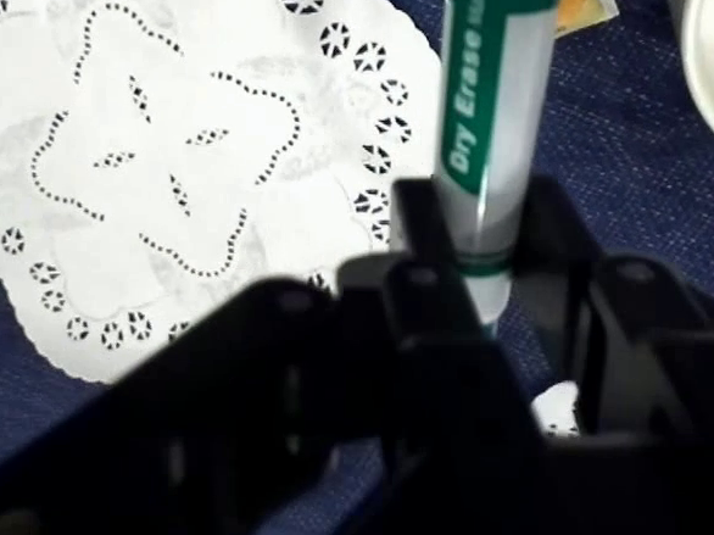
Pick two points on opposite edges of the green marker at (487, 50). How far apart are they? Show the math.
Real span ≈ 1.7 cm
Endpoints: (443, 43), (549, 62)
Span in the image = √((549 - 443)² + (62 - 43)²) = 108 px
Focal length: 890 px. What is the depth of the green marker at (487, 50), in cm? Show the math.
Depth = focal length · real span / span in the image = 890 · 1.7 / 108 = 14.0 cm
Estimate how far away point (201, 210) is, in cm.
39.1
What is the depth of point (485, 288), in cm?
15.9
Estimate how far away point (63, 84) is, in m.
0.377
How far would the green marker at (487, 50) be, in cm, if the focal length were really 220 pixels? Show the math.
Depth = focal length · real span / span in the image = 220 · 1.7 / 108 = 3.5 cm
